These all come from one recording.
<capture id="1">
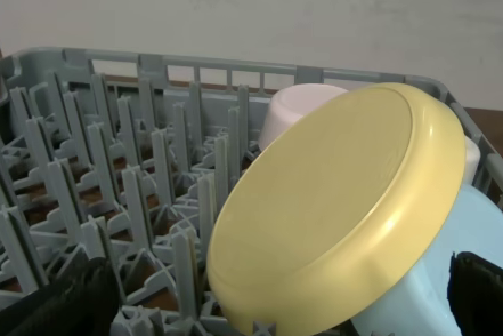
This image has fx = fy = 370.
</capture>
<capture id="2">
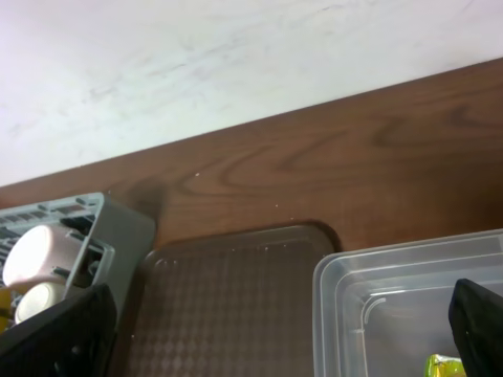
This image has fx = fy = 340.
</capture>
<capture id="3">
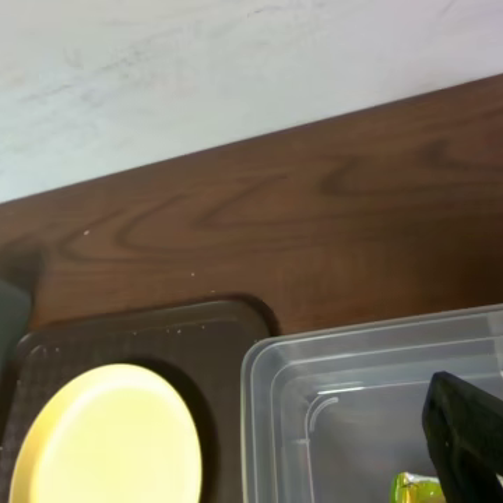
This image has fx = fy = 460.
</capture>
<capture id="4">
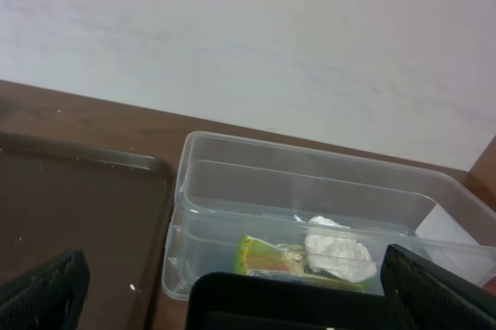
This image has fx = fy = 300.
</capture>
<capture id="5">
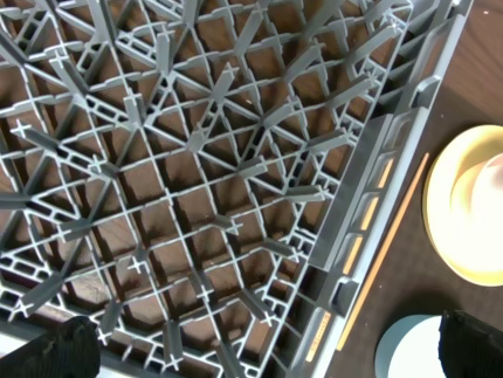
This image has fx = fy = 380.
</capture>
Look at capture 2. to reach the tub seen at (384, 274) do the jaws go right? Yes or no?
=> Yes
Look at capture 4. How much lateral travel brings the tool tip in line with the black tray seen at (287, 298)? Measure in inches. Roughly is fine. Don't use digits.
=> Two inches right
